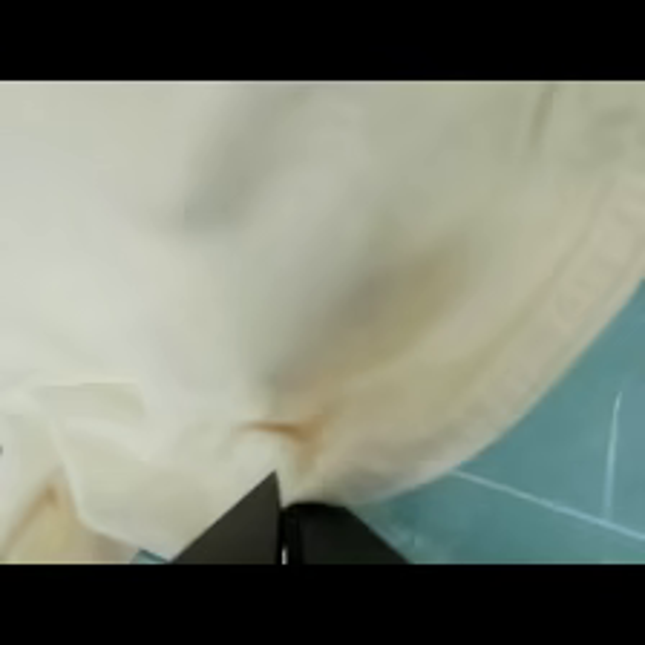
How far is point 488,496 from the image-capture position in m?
0.21

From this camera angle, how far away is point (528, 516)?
0.669 ft

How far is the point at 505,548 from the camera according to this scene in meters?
0.22

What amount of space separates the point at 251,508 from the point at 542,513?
0.10 meters

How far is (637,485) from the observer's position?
17.8 cm

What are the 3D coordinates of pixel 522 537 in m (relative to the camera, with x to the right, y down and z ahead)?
(0.077, 0.057, 0.209)

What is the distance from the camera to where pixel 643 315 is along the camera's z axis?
14.8 cm

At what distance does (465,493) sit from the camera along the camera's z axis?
0.21m

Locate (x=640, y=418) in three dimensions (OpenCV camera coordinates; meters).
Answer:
(0.090, 0.015, 0.165)

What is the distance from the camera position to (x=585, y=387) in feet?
0.55

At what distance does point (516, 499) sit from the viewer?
7.98 inches

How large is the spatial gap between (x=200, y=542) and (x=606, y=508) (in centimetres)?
11.9

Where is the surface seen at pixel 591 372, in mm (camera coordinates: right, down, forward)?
(77, 4, 163)

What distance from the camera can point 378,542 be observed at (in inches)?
5.58
